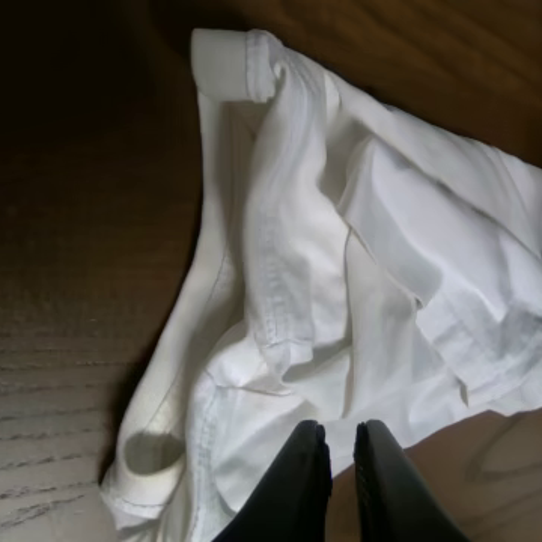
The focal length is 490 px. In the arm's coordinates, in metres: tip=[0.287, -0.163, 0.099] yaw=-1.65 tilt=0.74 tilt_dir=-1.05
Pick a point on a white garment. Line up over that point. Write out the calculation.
White garment: at (407, 258)
Spot straight below the gripper: (164, 345)
Offset right in the image ~ 0.084 m
Offset up in the image ~ 0.033 m
Image right, in the arm's axes = (cos(yaw), sin(yaw)) = (cos(-1.65), sin(-1.65)) = (-0.079, -0.997)
Image up, in the arm's axes = (-sin(yaw), cos(yaw)) = (0.997, -0.079)
Move = offset right * image right + offset up * image up = 0.084 * (-0.079, -0.997) + 0.033 * (0.997, -0.079) = (0.026, -0.086) m
Target = tip + move = (0.287, -0.163) + (0.026, -0.086) = (0.313, -0.249) m
Distance to move = sqrt(0.026**2 + (-0.086)**2) = 0.090 m
Lined up already (within 0.02 m)? 0.090 >= 0.02, so no
